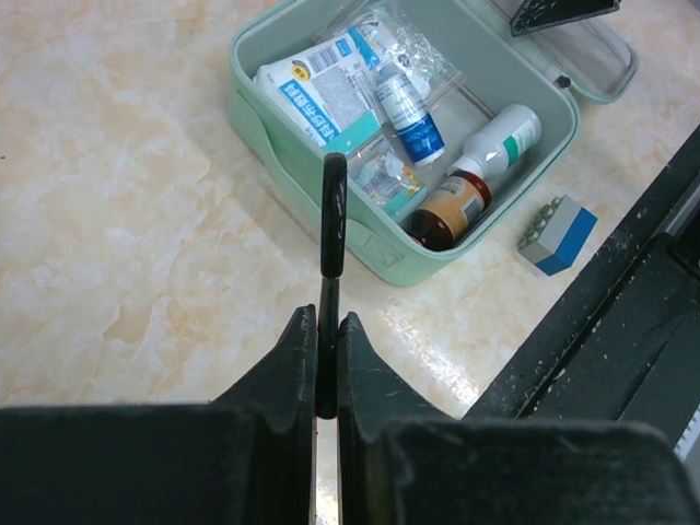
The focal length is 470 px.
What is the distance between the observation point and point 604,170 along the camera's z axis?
520 millimetres

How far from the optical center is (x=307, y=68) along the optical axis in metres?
0.412

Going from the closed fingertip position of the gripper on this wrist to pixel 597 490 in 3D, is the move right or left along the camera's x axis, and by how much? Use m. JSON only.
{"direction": "right", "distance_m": 0.024}

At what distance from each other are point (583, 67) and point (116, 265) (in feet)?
1.556

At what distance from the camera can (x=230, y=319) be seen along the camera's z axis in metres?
0.383

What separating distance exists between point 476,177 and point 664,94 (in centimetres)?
33.4

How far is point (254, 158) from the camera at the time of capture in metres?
0.432

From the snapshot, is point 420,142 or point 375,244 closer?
point 375,244

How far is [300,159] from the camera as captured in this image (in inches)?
14.36

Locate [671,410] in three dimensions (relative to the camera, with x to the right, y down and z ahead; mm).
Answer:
(289, 134, 438)

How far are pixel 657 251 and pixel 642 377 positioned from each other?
0.452 feet

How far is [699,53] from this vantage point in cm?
61.5

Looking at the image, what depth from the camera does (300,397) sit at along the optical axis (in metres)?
0.081

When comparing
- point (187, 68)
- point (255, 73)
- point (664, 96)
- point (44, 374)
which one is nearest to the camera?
point (44, 374)

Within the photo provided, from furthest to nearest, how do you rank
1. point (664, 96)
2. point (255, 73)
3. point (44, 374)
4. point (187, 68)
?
1. point (664, 96)
2. point (187, 68)
3. point (255, 73)
4. point (44, 374)

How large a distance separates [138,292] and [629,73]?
21.70 inches

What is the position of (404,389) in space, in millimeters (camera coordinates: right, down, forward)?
(10, 23, 87)

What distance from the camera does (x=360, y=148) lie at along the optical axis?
16.95 inches

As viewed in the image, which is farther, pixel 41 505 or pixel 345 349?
pixel 345 349

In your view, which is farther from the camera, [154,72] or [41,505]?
[154,72]

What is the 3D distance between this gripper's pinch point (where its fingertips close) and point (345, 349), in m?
0.042

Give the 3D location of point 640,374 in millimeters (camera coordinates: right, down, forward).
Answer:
(267, 104, 447)

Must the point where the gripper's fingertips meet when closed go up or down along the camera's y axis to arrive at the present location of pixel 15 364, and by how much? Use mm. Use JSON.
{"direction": "down", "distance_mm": 57}

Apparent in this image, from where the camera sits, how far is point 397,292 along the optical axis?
16.65 inches

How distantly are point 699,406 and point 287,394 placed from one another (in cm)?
50.6

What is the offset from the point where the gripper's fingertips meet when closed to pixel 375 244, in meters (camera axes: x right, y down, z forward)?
(0.028, -0.034, 0.230)

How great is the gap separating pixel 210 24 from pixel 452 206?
30.5 centimetres
